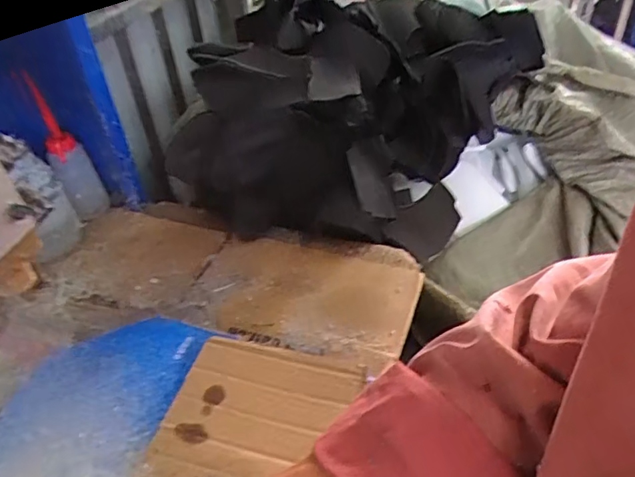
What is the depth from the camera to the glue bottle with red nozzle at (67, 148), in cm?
65.1
